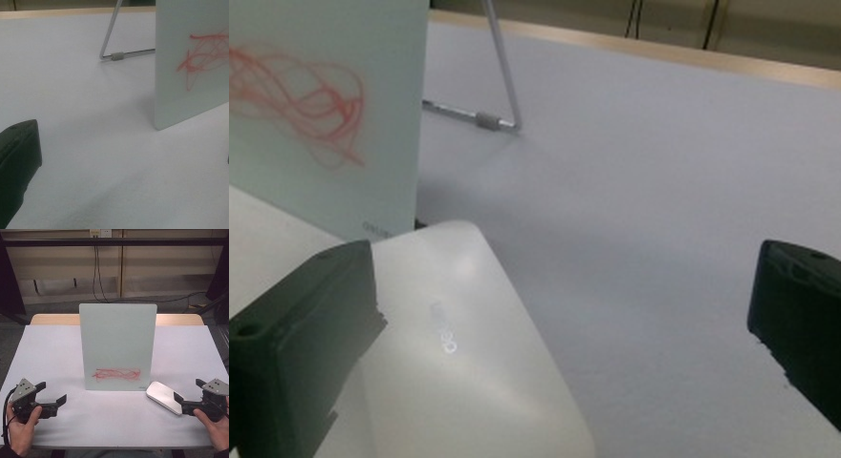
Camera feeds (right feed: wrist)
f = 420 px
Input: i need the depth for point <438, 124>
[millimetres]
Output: 315 mm or so.
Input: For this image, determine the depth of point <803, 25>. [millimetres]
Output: It's roughly 1235 mm from the lens.
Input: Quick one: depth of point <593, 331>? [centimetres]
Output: I'd say 18.4 cm.
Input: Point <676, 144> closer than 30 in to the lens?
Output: yep
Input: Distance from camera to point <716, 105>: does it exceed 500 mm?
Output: nope
